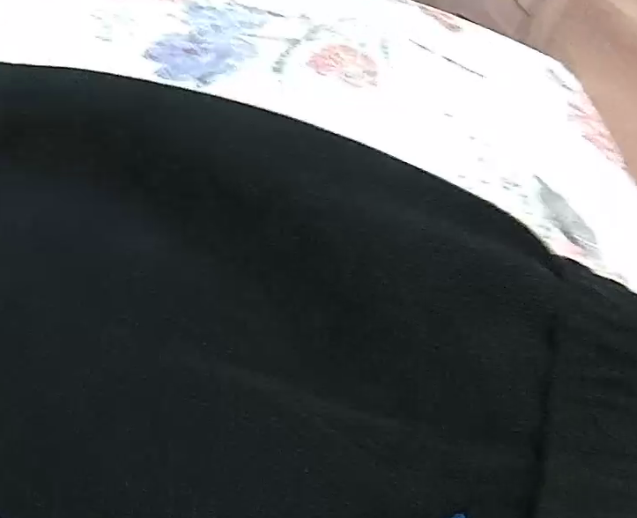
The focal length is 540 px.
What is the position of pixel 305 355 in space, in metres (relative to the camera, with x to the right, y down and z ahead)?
(-0.003, 0.026, 0.143)

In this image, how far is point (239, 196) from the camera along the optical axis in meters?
0.165

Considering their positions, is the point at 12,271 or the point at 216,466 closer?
the point at 216,466

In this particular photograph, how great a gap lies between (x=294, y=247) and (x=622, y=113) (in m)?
0.346

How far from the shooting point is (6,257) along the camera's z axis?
0.140 meters

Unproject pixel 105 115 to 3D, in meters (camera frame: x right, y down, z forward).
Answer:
(-0.069, -0.051, 0.170)

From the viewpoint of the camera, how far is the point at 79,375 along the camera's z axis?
0.403 feet

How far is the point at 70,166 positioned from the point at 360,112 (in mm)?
157

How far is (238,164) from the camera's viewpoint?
16.9cm

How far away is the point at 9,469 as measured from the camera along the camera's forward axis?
103 mm

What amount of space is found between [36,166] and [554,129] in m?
0.312

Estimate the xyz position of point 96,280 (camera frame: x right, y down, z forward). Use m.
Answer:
(-0.061, 0.005, 0.142)

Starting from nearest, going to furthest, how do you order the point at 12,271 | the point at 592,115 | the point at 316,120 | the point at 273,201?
the point at 12,271, the point at 273,201, the point at 316,120, the point at 592,115

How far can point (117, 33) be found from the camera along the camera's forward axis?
0.284 meters

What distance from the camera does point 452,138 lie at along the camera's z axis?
28.2cm

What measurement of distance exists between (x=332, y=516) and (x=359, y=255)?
0.076 meters

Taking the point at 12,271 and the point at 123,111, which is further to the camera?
the point at 123,111

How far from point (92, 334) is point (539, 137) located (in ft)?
0.958

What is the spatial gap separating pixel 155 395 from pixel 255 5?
30.3 cm

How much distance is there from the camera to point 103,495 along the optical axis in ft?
0.345

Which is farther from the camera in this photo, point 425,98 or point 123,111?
point 425,98

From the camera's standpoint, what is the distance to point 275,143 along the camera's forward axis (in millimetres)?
177

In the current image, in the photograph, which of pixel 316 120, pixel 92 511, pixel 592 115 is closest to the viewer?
pixel 92 511
